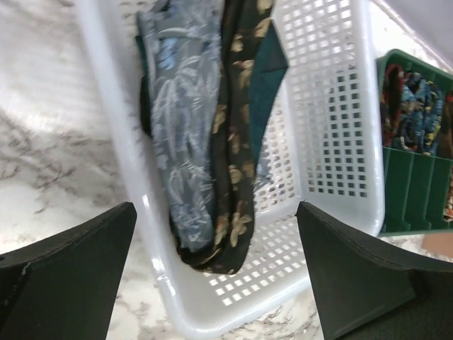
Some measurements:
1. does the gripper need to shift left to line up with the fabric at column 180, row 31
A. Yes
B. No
A
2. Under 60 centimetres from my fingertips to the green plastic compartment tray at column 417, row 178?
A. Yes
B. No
A
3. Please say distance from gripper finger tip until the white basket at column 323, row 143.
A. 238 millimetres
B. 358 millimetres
A
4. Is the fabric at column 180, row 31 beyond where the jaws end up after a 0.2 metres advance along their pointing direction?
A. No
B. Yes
A
